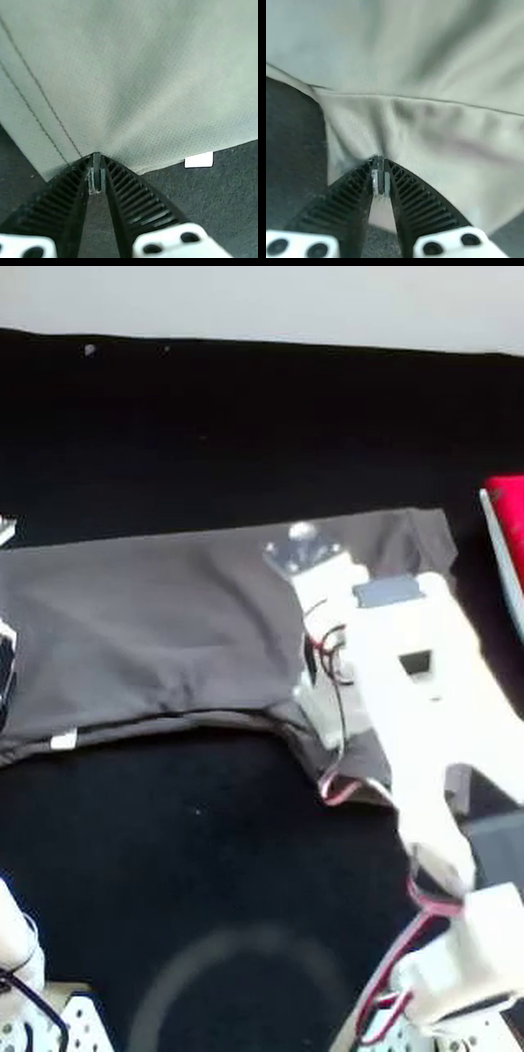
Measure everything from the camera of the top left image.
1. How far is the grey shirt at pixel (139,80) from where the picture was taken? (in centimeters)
14.3
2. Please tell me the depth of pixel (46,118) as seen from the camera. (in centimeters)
14.1
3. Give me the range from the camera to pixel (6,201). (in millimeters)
156
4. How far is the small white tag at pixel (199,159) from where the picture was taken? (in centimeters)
16.2
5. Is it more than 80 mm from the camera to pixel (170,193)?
yes
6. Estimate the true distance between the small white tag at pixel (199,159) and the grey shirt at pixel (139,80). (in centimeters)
6.5
